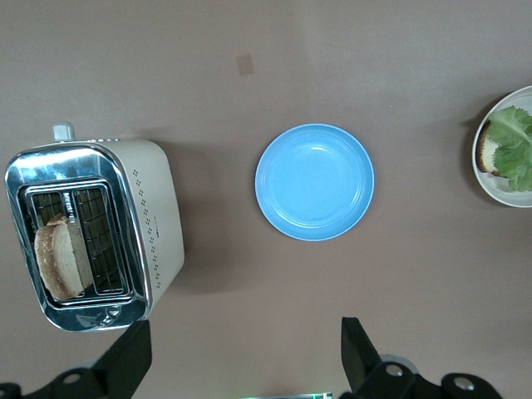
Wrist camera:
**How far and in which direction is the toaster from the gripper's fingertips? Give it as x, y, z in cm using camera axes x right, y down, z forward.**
(-17.8, -8.4, 22.1)

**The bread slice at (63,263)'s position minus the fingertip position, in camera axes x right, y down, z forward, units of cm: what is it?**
(-23.1, 1.0, 21.2)

